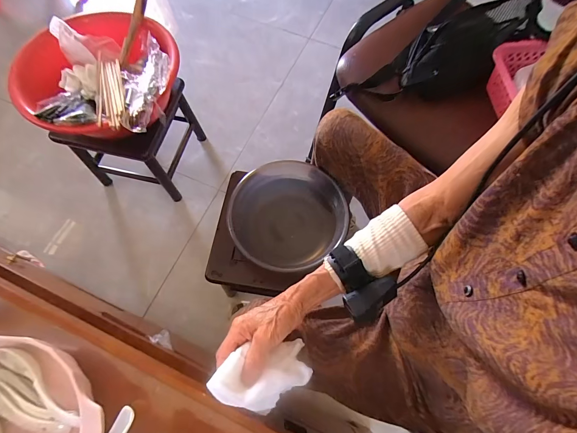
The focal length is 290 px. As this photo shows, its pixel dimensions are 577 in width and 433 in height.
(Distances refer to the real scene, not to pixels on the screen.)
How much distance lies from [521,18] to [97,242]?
1194 millimetres

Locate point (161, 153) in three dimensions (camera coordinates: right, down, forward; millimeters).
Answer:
(-437, -215, 1009)

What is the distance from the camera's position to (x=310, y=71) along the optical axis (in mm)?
1233

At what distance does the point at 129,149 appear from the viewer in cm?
73.3

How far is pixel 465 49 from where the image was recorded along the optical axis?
0.56 m

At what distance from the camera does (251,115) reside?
1.11 metres

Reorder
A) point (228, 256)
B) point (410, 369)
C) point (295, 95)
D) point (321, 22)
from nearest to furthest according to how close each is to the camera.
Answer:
1. point (410, 369)
2. point (228, 256)
3. point (295, 95)
4. point (321, 22)

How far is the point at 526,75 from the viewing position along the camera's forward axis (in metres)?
0.49

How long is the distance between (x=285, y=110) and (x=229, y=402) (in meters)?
1.00

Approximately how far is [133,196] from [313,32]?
1019 millimetres

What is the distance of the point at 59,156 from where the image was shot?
963mm

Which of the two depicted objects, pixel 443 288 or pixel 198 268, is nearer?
pixel 443 288

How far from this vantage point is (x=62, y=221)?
3.169ft

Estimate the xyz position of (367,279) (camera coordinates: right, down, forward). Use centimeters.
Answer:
(10.4, 8.3, 38.7)

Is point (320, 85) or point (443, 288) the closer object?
point (443, 288)

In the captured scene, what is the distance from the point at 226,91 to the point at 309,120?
1.136 ft

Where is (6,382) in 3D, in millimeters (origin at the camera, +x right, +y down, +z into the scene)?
(-313, 184, 324)

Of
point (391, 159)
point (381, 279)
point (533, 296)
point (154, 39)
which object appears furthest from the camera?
point (154, 39)

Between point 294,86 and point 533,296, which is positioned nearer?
point 533,296

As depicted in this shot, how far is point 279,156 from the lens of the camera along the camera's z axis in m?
1.05

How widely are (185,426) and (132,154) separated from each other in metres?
0.64

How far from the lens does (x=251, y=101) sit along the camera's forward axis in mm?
1150

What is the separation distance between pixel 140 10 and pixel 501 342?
3.151 feet
